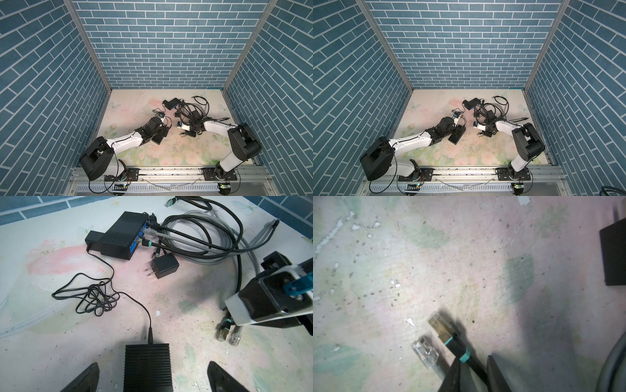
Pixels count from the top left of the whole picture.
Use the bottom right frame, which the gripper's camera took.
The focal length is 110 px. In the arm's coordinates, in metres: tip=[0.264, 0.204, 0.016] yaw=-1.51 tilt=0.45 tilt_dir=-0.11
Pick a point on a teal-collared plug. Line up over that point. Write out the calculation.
Teal-collared plug: pixel (441, 330)
Going straight down, the gripper lands at: (470, 361)
Error right in the image ≈ -0.023 m
Error up in the image ≈ 0.027 m
Image right, in the arm's axes = (cos(yaw), sin(yaw)) = (cos(-1.51), sin(-1.51)) = (0.061, -0.998)
Image up, in the arm's axes = (-sin(yaw), cos(yaw)) = (0.998, 0.061)
Move = error right × image right + error up × image up = -0.023 × (0.061, -0.998) + 0.027 × (0.998, 0.061) = (0.026, 0.025) m
Target = tip + move = (0.264, 0.204) + (0.026, 0.025) = (0.290, 0.229) m
Distance to move = √(0.026² + 0.025²) = 0.036 m
Lined up before moving (within 0.02 m)? 0.036 ≥ 0.02, so no
